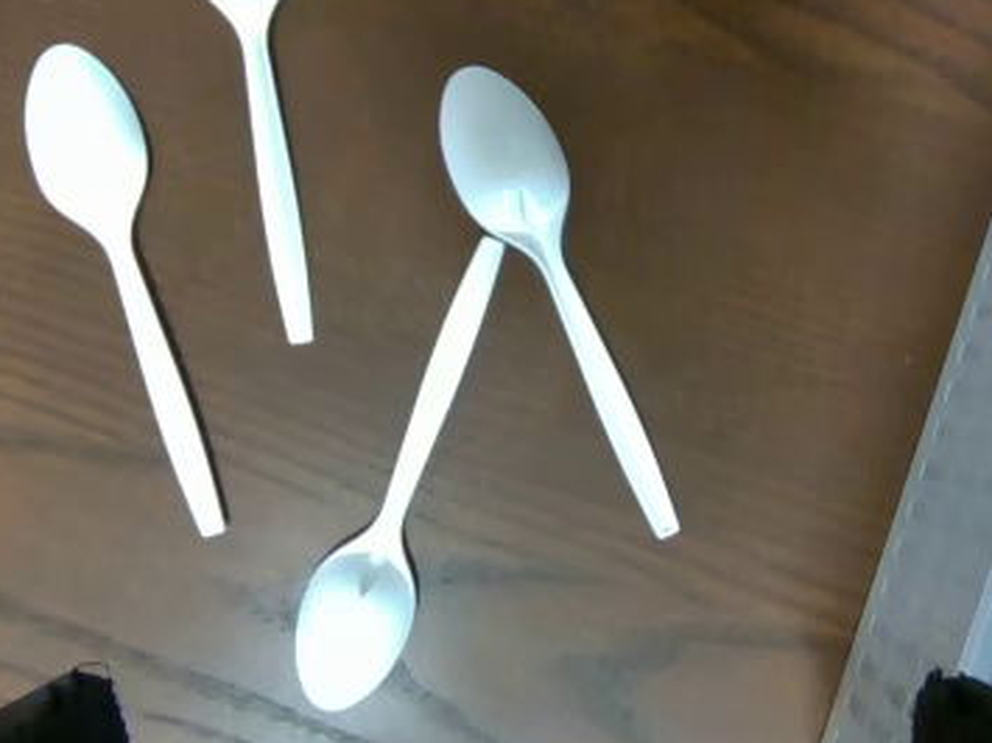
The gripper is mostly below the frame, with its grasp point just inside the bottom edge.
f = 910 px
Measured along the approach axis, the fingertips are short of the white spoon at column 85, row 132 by nine inches.
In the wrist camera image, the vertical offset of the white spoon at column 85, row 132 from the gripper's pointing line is one inch up.
